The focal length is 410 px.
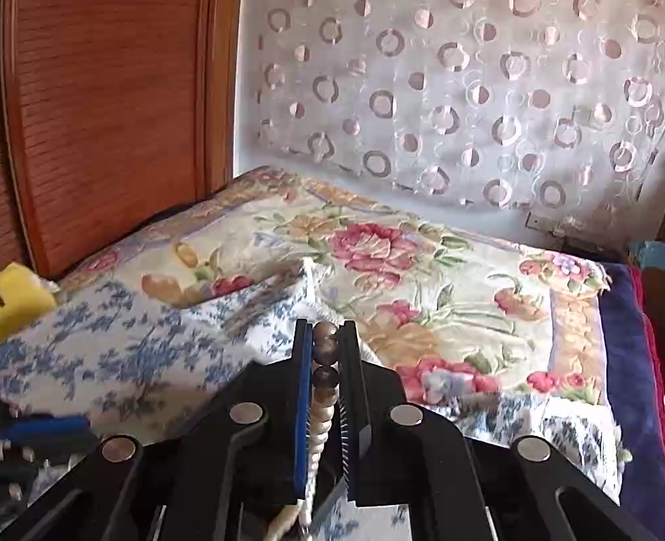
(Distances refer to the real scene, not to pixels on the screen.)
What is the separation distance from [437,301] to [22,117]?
3.660 ft

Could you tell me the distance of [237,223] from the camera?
46.96 inches

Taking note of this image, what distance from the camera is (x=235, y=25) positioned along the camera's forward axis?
195.5cm

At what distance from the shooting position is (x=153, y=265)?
914 millimetres

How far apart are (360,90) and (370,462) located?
2127 mm

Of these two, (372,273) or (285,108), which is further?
(285,108)

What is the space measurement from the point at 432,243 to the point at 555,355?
1.791 ft

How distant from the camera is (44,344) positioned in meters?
0.398

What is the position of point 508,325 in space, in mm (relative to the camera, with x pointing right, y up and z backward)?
(441, -145, -962)

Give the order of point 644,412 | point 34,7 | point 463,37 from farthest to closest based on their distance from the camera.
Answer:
1. point 463,37
2. point 644,412
3. point 34,7

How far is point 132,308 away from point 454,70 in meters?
1.818

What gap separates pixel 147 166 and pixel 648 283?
1.932m

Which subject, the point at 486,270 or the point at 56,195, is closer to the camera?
the point at 56,195

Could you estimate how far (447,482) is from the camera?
0.060m

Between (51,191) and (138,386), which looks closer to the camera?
(138,386)

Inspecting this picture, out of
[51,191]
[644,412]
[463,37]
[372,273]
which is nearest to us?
[644,412]

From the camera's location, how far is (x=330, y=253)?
1.184m

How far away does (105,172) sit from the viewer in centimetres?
99.3

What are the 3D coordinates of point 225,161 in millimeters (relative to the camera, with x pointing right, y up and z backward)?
(-632, 638, -2309)

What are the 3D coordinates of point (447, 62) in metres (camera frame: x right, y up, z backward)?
(0.559, 0.984, -1.734)

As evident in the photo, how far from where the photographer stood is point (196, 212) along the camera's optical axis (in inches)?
47.93

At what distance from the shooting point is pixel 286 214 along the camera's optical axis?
1.338 meters

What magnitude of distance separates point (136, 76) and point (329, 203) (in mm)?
780
